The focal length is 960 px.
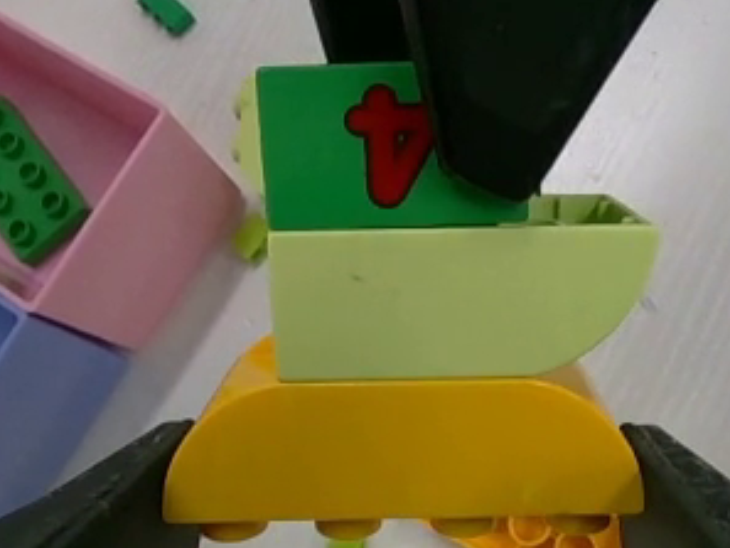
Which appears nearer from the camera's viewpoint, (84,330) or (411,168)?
(411,168)

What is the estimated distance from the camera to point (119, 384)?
355 mm

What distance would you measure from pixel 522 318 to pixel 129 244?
21.9 cm

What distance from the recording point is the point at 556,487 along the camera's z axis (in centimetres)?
12.2

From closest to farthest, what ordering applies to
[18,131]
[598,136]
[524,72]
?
[524,72] → [598,136] → [18,131]

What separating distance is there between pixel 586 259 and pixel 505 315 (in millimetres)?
12

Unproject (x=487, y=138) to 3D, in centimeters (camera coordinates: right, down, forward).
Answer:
(1.4, -1.5, 10.8)

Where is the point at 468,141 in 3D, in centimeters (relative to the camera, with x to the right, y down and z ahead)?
(1.2, -1.5, 10.8)

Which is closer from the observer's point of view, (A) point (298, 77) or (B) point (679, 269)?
(A) point (298, 77)

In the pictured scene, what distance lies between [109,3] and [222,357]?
0.513 feet

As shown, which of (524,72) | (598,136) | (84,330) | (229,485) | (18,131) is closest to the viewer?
(524,72)

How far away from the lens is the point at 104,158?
14.85 inches

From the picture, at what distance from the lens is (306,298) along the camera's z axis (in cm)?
11.8

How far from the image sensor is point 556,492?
0.12m

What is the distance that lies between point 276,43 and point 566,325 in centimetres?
28.6

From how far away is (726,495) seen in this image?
0.10m

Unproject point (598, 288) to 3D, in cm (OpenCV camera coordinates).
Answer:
(2.9, 0.2, 11.6)

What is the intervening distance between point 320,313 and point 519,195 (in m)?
0.03

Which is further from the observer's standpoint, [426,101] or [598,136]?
[598,136]

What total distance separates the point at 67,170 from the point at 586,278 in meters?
0.30

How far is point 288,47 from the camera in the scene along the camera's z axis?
379 mm

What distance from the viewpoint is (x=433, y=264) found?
11.6cm

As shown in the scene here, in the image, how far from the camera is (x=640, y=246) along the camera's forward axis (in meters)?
0.12
